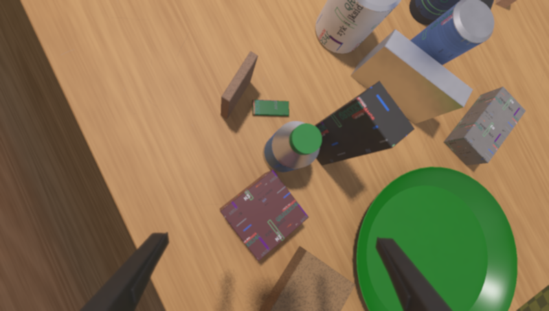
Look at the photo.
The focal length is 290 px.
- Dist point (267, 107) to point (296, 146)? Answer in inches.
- roughly 5.2 inches
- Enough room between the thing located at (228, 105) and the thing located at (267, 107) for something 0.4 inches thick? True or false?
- true
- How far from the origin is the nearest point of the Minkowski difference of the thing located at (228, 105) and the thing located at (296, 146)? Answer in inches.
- roughly 2.4 inches
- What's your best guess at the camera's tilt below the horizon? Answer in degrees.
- roughly 77°
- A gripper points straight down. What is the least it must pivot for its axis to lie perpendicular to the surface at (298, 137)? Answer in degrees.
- roughly 0°
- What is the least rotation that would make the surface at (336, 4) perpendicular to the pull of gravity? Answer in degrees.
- roughly 90°
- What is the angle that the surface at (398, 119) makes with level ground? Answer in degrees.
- roughly 0°
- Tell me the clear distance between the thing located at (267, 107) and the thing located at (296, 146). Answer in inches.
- roughly 1.0 inches
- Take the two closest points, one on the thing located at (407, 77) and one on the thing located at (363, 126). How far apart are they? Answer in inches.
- roughly 3.8 inches
